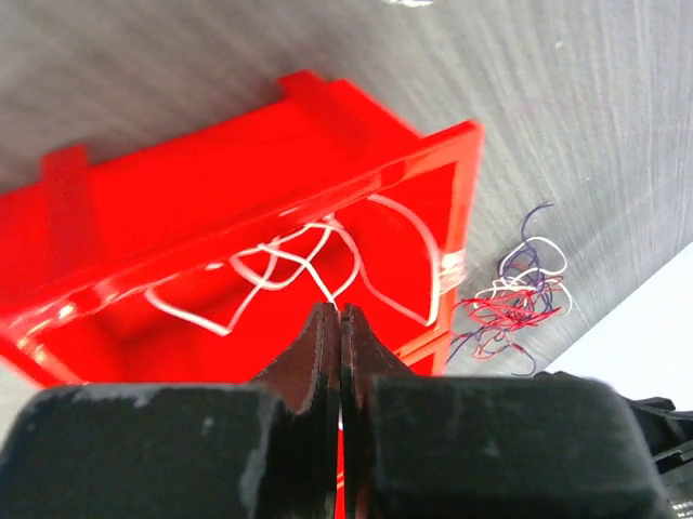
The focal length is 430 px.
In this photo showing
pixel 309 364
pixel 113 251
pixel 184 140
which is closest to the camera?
pixel 309 364

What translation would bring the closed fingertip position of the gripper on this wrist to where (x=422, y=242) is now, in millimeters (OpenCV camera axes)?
(35, -26, 29)

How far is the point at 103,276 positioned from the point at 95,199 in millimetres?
50

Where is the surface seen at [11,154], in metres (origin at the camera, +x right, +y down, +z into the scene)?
(-0.115, -0.037, 0.144)

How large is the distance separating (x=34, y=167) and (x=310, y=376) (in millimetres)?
136

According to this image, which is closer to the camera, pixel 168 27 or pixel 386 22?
pixel 168 27

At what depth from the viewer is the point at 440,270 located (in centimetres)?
17.8

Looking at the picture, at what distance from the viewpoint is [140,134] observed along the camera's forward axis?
16.1cm

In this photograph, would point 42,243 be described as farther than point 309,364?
Yes

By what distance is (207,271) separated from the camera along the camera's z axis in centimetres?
21.5

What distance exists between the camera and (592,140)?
323 millimetres

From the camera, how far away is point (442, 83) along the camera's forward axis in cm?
21.8

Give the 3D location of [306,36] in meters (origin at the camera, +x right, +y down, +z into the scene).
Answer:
(-0.016, -0.090, 0.169)

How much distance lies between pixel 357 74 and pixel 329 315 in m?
0.119

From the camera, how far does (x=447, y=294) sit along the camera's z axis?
0.196 m

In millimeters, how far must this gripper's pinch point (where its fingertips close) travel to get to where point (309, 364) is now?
60

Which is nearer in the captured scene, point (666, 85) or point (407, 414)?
point (407, 414)

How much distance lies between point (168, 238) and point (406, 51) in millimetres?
145

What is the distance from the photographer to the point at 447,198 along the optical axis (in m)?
0.154

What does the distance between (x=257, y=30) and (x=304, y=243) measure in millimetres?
110

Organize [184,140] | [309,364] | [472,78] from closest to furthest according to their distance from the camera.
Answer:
[309,364] → [184,140] → [472,78]

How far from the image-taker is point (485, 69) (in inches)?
8.90

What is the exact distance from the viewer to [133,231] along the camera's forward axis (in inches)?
4.83

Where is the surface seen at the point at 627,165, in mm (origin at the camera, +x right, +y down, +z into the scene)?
(253, -87, 380)

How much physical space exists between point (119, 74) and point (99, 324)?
0.114 m

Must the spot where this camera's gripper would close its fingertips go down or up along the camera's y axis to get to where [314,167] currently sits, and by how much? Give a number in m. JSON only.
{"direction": "up", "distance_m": 0.048}

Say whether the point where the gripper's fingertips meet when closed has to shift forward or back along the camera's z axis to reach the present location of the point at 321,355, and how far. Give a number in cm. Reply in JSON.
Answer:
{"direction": "back", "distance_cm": 5.3}
